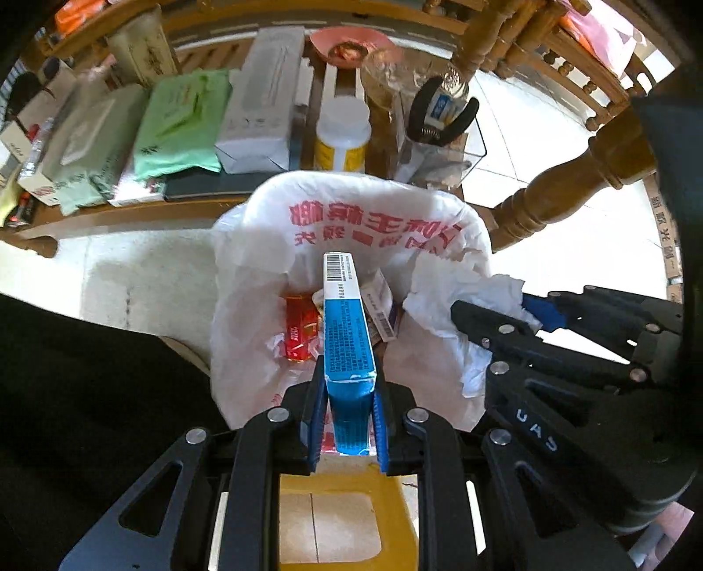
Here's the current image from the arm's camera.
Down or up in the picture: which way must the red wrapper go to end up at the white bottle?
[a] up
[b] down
[a] up
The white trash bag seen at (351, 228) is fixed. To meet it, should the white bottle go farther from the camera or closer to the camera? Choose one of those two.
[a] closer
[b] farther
[b] farther
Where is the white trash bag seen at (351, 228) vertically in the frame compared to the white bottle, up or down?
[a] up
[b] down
[b] down
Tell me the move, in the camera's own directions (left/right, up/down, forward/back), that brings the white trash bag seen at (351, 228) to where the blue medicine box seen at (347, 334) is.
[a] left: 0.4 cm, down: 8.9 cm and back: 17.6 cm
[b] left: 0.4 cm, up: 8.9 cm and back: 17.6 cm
[a] left: 0.4 cm, down: 8.9 cm and back: 17.6 cm
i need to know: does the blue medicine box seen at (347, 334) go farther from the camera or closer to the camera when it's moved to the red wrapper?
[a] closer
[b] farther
[b] farther
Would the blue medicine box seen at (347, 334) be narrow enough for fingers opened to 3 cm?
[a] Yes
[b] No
[a] Yes
